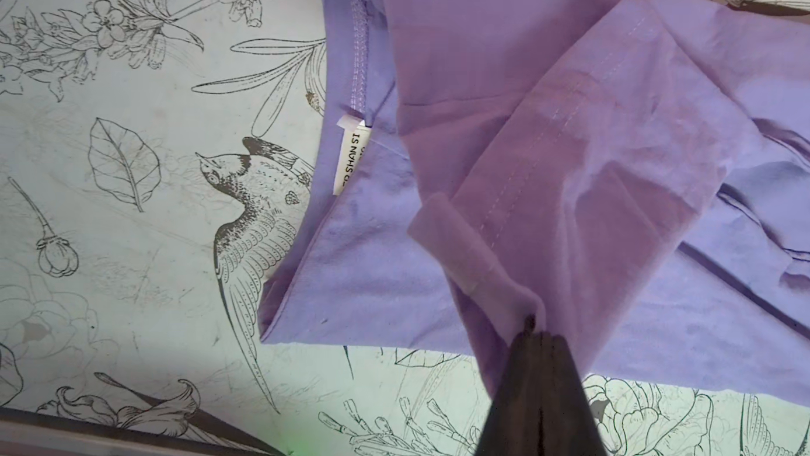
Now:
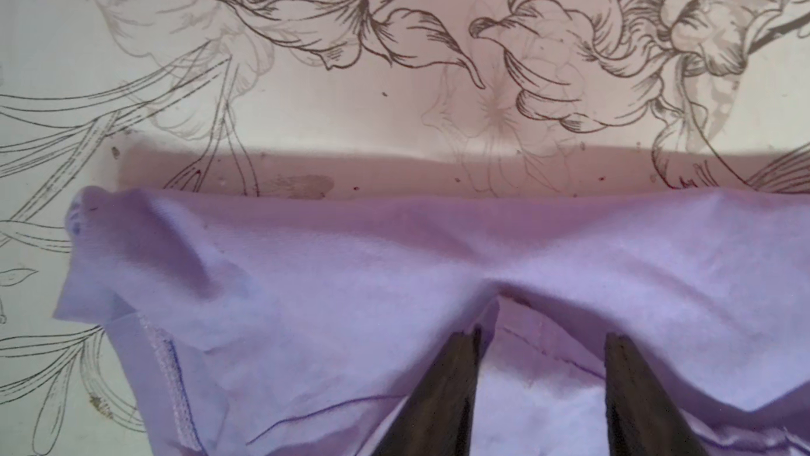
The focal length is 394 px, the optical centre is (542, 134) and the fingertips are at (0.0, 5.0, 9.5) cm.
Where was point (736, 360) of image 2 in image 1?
[732, 86]
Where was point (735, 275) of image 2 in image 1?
[726, 46]
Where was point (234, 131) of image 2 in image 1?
out of view
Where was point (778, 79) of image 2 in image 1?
out of view
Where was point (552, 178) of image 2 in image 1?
out of view
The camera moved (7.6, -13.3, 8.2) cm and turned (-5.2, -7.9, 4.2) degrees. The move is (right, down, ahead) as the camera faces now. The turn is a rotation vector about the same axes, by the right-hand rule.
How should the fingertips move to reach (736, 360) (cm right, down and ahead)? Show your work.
Match in image 1: (732, 86)
Lens distortion: small
Without the rotation = (732, 86) rotated by (5.2, 7.9, -4.2) degrees = (803, 26)
Disparity in y = 26 - 360 = -334 px
Pixels from centre = 26 - 134 = -108 px
Depth = (focal length × move down - pixels from centre × move ahead) / disparity = (394 × (-13.3) - (-108) × 8.2) / (-334) = (-5240.2 - (-885.6)) / (-334) = -4354.6 / (-334) = 13.0 cm
Right of the camera ≈ 6.4 cm
Down from the camera ≈ 7.0 cm
From the fingertips = (right, down, depth) - fingertips = (6.4, 7.0, 13.0) - (0.0, 5.0, 9.5) = (6.4, 2.0, 3.5) cm
Between the fingers? no
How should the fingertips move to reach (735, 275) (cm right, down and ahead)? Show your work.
Match in image 1: (726, 46)
Lens distortion: small
Without the rotation = (726, 46) rotated by (5.2, 7.9, -4.2) degrees = (794, -18)
Disparity in y = -18 - 275 = -293 px
Pixels from centre = -18 - 134 = -152 px
Depth = (focal length × move down - pixels from centre × move ahead) / disparity = (394 × (-13.3) - (-152) × 8.2) / (-293) = (-5240.2 - (-1246.4)) / (-293) = -3993.8 / (-293) = 13.6 cm
Right of the camera ≈ 6.7 cm
Down from the camera ≈ 4.6 cm
From the fingertips = (right, down, depth) - fingertips = (6.7, 4.6, 13.6) - (0.0, 5.0, 9.5) = (6.7, -0.4, 4.1) cm
Between the fingers? no
